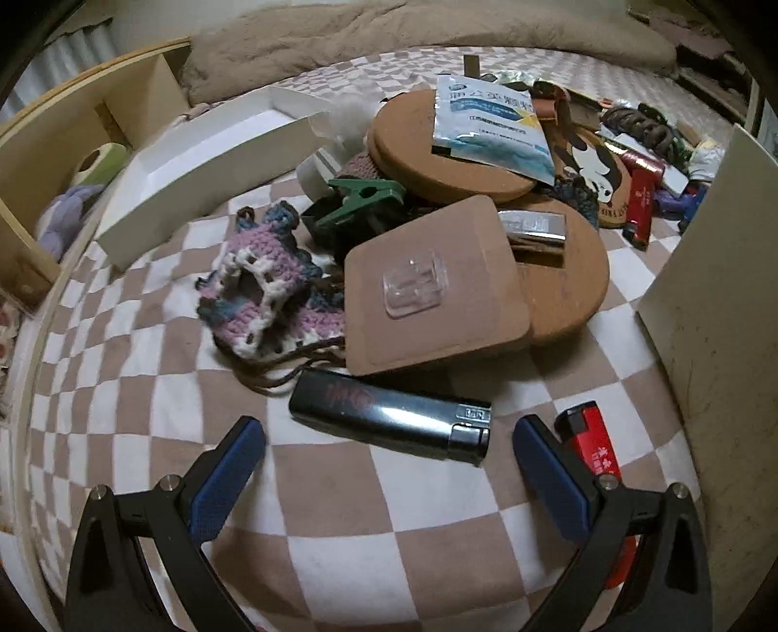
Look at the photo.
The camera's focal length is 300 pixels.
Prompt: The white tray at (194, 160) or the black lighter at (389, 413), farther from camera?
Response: white tray

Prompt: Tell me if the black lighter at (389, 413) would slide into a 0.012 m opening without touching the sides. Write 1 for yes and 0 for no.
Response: 0

